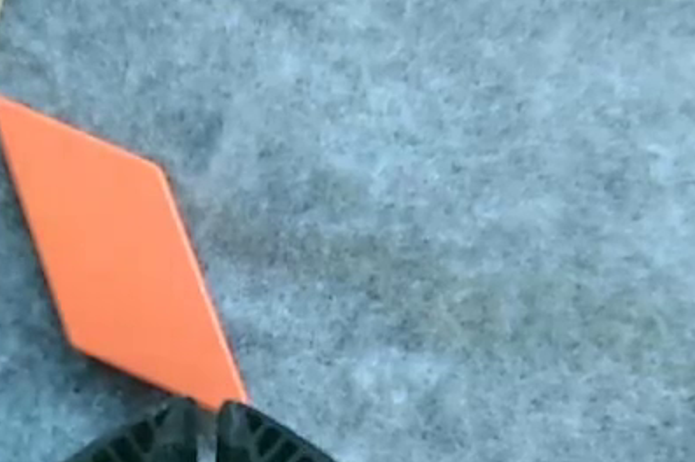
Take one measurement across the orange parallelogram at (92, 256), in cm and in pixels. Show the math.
True span ≈ 2.5 cm
Edge pixels: (44, 275), (182, 224)
Span in pixels = √((182 - 44)² + (275 - 224)²) = 147 px
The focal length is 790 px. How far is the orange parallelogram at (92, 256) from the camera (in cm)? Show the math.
Distance from the camera = focal length · true span / span in pixels = 790 · 2.5 / 147 = 13.4 cm
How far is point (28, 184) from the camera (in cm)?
13.6
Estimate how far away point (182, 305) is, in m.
0.14
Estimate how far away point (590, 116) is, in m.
0.16
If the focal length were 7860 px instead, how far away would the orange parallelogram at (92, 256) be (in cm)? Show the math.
Distance from the camera = focal length · true span / span in pixels = 7860 · 2.5 / 147 = 133.7 cm
